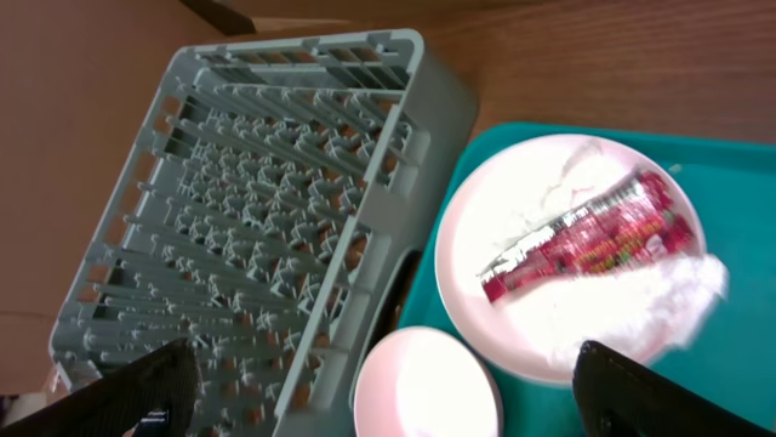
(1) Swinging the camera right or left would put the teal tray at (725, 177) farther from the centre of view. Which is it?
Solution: left
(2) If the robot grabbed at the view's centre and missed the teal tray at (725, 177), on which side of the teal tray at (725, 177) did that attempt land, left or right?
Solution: left
